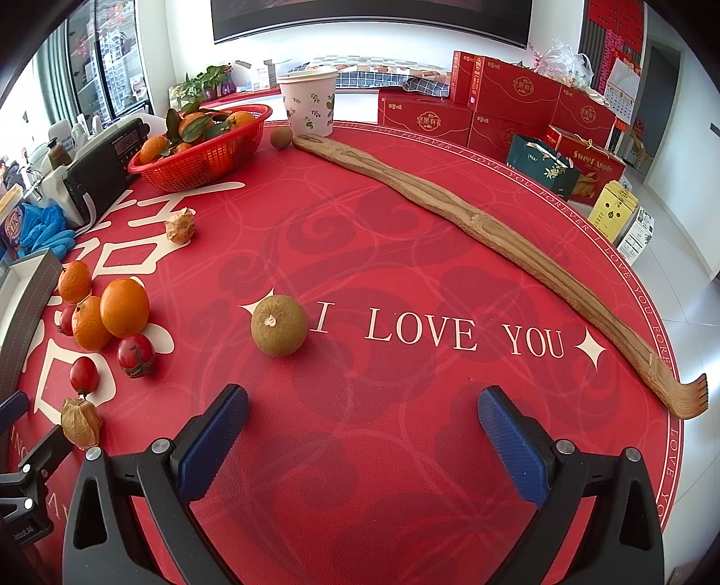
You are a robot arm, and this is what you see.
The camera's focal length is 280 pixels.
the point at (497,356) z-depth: 4.9 inches
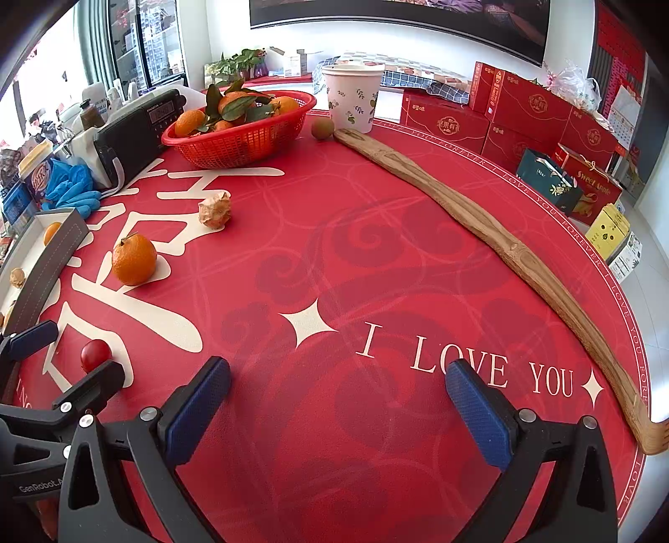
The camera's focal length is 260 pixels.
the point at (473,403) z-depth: 3.1 inches
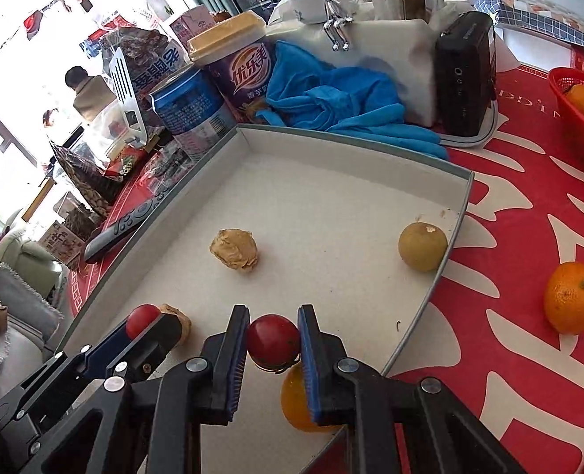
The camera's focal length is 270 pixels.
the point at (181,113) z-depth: 8.4 inches
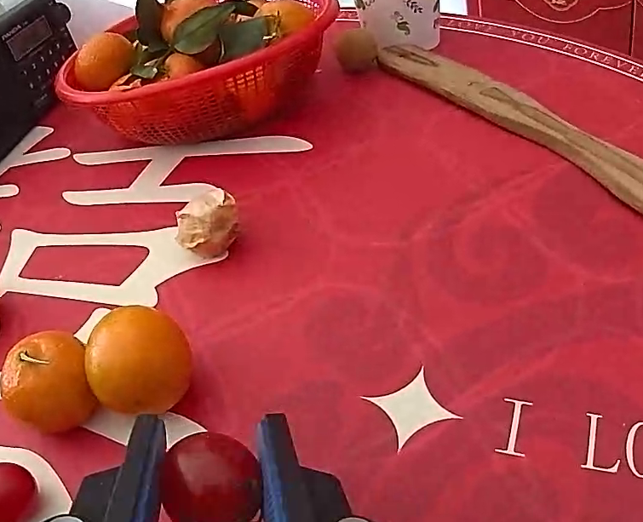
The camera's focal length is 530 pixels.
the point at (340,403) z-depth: 6.1 inches
